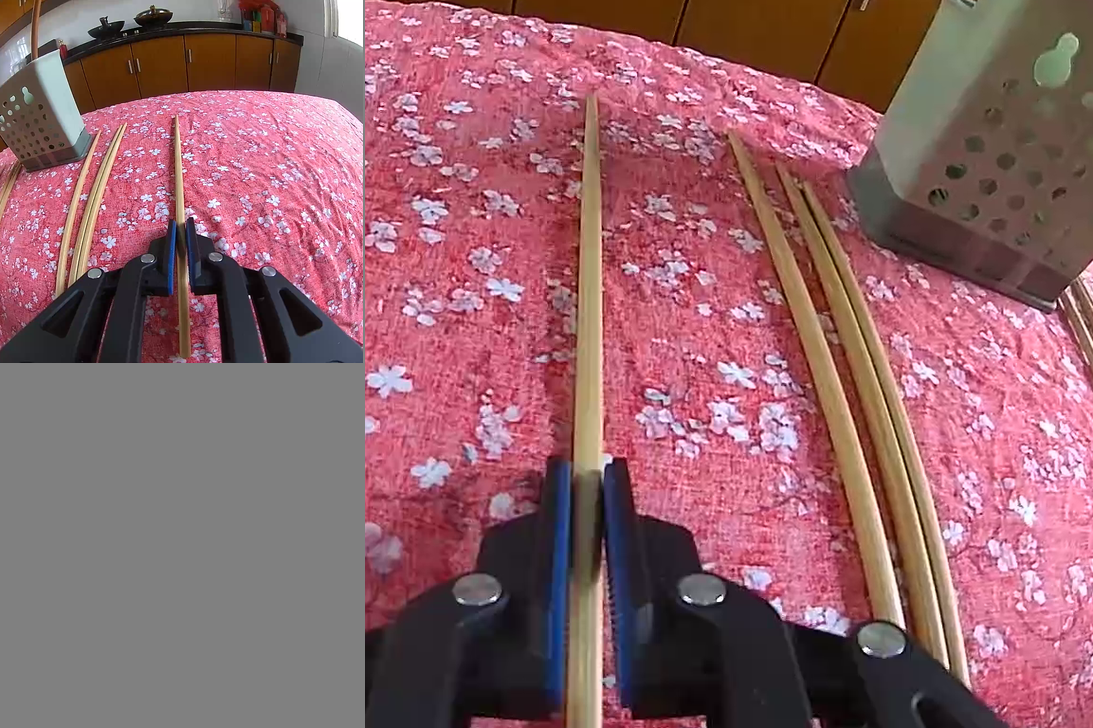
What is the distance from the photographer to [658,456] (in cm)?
14.2

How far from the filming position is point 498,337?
14.3 centimetres

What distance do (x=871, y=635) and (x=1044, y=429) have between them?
0.593 feet

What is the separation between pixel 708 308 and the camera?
0.592 feet

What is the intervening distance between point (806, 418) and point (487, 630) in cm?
11.5

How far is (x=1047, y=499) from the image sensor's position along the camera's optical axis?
0.19m

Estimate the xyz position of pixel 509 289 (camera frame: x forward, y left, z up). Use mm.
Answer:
(154, 61, 21)

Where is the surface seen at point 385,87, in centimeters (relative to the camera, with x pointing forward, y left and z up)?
(18.9, 13.5, 11.6)

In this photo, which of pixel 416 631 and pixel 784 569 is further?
pixel 784 569

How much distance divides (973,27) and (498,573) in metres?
0.23

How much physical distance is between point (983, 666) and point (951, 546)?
0.128 ft

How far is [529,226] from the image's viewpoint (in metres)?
0.17

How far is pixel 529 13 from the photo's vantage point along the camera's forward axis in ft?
3.53

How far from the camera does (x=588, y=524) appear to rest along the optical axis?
12.0 centimetres

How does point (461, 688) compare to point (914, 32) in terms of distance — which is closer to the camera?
point (461, 688)

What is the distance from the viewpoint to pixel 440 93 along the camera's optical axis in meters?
0.20

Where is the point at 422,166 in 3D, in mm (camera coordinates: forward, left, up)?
(171, 102, 68)

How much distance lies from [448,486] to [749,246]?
0.13 meters

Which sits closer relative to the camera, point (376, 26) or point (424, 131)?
point (424, 131)

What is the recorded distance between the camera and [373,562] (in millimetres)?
98

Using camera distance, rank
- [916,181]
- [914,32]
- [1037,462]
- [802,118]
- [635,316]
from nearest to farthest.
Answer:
1. [635,316]
2. [1037,462]
3. [916,181]
4. [802,118]
5. [914,32]

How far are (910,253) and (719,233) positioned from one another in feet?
0.31

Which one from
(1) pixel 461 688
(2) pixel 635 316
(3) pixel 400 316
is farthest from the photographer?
(2) pixel 635 316
